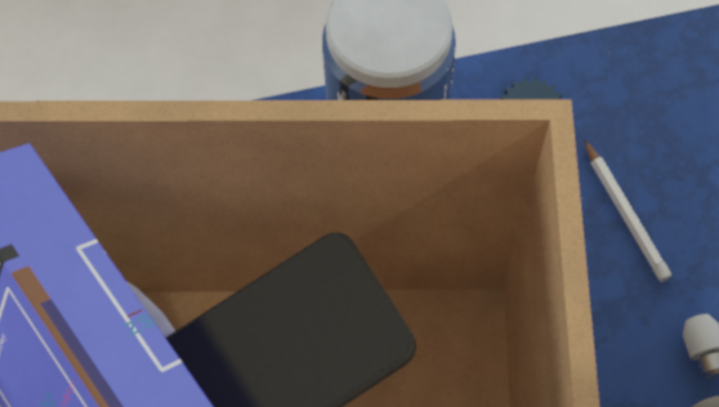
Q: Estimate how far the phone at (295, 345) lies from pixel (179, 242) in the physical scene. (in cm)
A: 14.0
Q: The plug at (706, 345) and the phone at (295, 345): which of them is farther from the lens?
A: plug
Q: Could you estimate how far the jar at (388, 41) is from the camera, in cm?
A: 64.6
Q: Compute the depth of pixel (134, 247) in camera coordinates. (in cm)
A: 64.8
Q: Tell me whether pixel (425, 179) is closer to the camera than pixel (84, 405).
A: No
